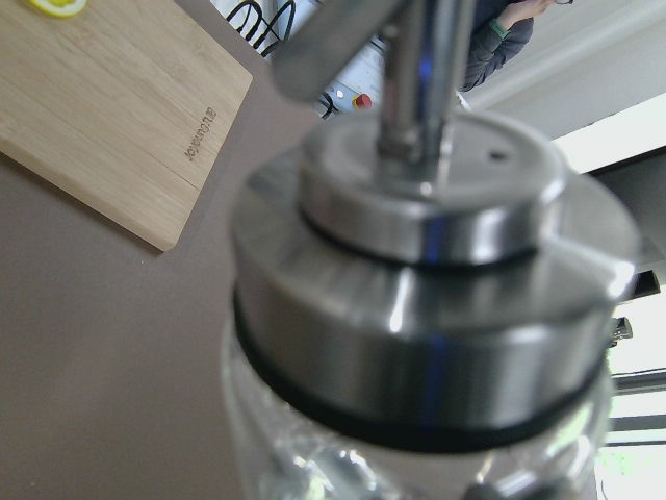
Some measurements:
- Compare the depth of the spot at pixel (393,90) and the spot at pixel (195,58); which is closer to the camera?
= spot at pixel (393,90)
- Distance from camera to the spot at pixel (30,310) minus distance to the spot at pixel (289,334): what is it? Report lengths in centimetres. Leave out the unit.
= 5.6
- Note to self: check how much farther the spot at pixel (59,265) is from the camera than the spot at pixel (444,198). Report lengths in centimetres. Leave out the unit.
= 6.5
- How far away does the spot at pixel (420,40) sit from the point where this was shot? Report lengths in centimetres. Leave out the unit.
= 24.0
